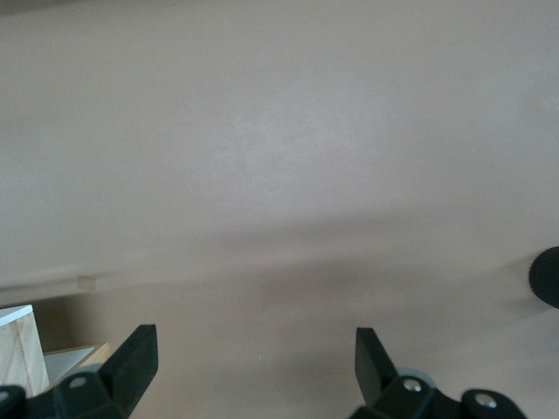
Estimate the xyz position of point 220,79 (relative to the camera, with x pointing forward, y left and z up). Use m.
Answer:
(0.500, 0.091, 0.195)

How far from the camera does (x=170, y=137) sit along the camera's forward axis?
0.51m

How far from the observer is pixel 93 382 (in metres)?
0.10

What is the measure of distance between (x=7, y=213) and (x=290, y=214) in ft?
1.46

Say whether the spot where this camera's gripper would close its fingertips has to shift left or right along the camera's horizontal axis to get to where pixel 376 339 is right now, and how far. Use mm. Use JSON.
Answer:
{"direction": "right", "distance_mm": 48}

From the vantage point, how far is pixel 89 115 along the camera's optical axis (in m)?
0.51

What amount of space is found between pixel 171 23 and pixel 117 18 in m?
0.08

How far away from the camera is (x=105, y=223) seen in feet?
1.72

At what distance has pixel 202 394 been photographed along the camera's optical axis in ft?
1.81

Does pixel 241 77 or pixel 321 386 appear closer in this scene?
pixel 241 77

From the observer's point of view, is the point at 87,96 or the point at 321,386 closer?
the point at 87,96

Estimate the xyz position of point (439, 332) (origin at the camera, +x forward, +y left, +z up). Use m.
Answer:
(0.533, -0.251, -0.193)

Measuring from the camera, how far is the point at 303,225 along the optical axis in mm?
520

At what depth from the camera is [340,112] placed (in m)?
0.50

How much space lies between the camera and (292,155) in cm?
50.9

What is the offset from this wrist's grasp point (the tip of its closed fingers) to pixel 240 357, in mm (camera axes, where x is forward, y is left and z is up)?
(380, 56, -177)

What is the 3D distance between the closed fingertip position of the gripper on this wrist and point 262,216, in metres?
0.36

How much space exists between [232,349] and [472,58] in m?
0.57

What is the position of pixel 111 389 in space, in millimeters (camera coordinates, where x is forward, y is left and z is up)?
(113, 58, -61)

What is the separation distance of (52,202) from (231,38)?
0.37 m

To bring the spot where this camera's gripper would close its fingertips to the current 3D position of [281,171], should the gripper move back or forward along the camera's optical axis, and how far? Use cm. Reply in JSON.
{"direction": "forward", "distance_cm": 34.8}

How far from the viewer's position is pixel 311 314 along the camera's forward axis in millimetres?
534

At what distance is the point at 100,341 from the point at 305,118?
1.584 feet

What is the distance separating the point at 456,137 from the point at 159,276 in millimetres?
503
